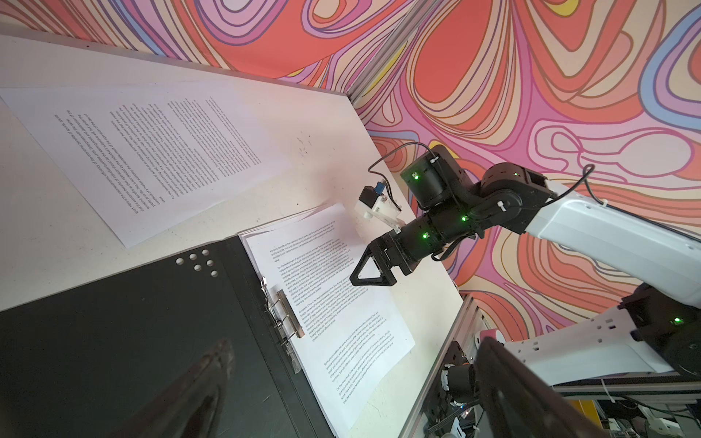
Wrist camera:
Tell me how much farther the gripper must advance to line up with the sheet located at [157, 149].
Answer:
About 29.9cm, forward only.
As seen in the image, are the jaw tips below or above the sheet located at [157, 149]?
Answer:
The jaw tips appear below the sheet located at [157, 149] in the image.
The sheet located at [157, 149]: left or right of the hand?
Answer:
From what I can see, left.
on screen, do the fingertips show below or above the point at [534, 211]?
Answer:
In the camera image, the fingertips are below the point at [534, 211].
